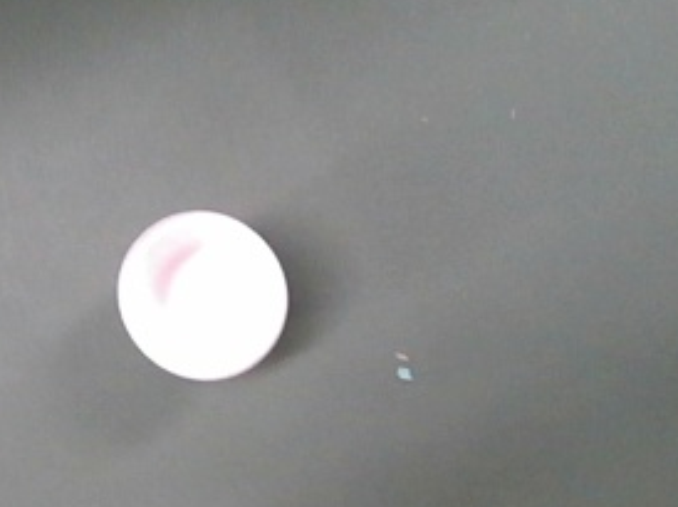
### does the cup sit further than 89 centimetres away from the lens
True or false? If it isn't there, say 'None'.
False

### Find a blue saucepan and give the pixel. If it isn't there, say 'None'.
None

